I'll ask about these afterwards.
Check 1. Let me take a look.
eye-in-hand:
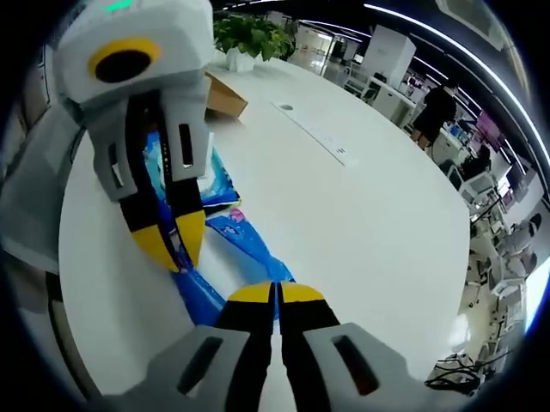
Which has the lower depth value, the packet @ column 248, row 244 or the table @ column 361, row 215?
the packet
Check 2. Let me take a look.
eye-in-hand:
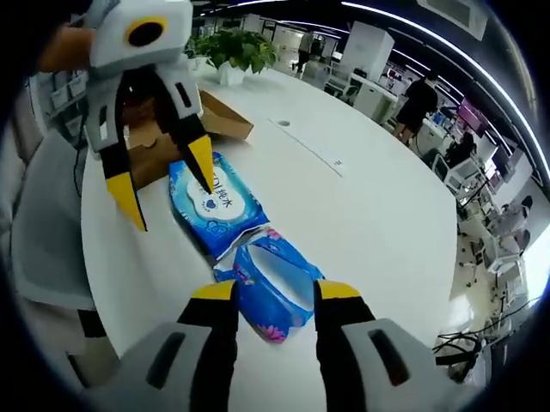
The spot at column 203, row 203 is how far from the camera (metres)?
approx. 0.256 metres
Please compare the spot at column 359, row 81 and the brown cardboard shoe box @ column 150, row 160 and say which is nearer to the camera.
the brown cardboard shoe box @ column 150, row 160
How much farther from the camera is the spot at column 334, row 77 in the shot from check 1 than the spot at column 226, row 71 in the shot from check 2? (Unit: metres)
3.221 metres
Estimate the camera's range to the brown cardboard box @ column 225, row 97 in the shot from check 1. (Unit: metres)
approx. 0.293 metres
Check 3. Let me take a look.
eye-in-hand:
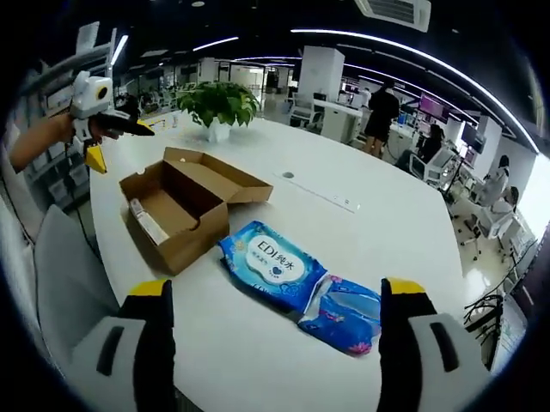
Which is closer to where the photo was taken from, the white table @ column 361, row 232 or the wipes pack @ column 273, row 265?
the wipes pack
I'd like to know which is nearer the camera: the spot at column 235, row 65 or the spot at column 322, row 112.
the spot at column 322, row 112
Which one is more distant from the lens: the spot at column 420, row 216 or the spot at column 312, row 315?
the spot at column 420, row 216
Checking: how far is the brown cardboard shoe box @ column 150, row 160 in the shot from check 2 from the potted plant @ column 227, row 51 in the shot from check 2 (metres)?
approx. 0.618 metres
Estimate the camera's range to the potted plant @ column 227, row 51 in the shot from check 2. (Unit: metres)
approx. 0.538 metres
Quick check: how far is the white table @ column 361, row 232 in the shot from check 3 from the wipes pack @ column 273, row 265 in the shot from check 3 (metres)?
approx. 0.260 metres
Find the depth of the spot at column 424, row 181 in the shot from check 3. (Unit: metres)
approx. 1.775 metres
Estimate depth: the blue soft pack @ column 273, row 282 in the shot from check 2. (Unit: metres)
approx. 0.183 metres
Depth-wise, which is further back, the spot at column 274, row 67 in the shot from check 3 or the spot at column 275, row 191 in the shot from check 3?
the spot at column 274, row 67 in the shot from check 3
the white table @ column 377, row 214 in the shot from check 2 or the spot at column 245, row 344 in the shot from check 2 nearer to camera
the spot at column 245, row 344 in the shot from check 2
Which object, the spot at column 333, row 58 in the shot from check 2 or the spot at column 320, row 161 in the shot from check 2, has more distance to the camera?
the spot at column 333, row 58 in the shot from check 2
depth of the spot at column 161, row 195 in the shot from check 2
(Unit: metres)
approx. 0.285 metres
